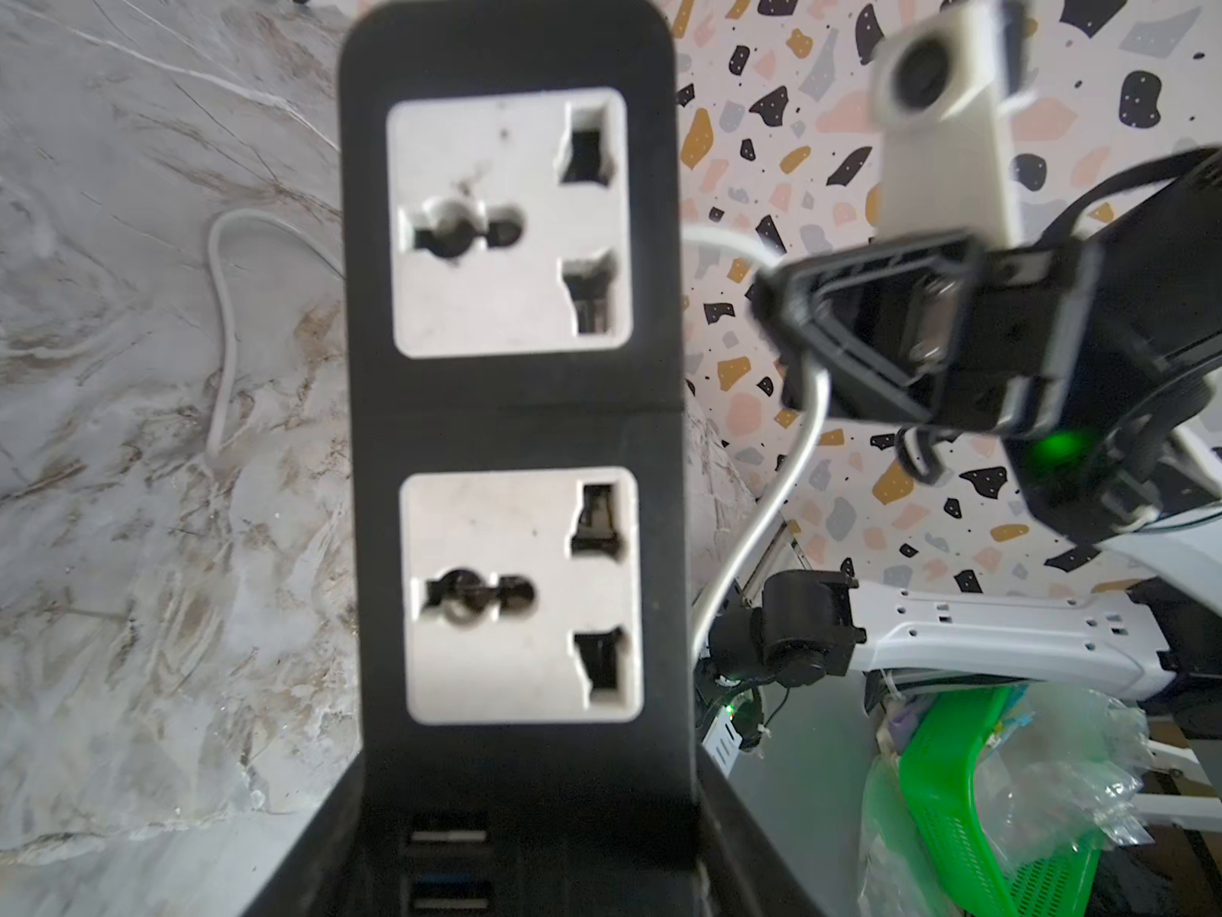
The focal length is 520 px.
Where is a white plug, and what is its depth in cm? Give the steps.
Pixel: (521, 545)
Opposite edges: (404, 599), (640, 593)
Size in pixels = sqrt((640 - 404)**2 + (599 - 593)**2) = 236 px
Physical size ~ 3.0 cm
Depth = focal length * physical size / size in pixels = 520 * 3.0 / 236 = 6.6 cm
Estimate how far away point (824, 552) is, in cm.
78.0
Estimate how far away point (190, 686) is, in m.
0.27
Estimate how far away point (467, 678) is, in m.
0.07
